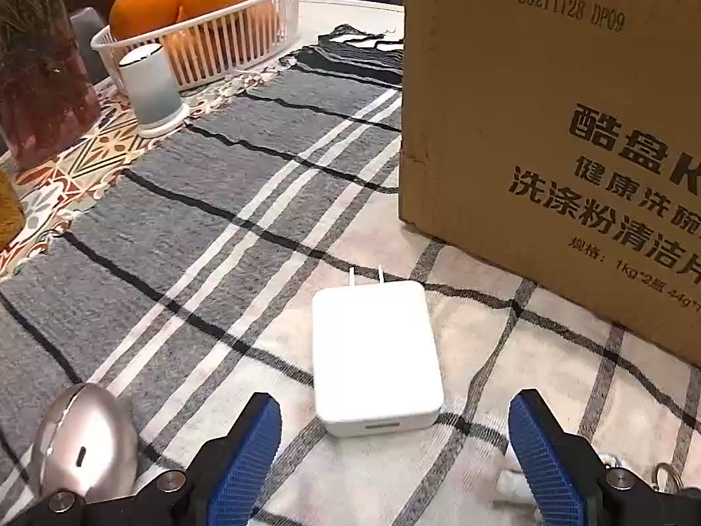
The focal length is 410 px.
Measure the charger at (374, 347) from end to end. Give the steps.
Real size ≈ 5.7 cm
Edge pixels: (368, 284), (382, 432)
Size in the image = √((382 − 368)² + (432 − 284)²) = 149 px
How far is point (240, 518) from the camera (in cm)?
7.9
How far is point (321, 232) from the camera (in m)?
0.212
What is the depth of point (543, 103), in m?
0.120
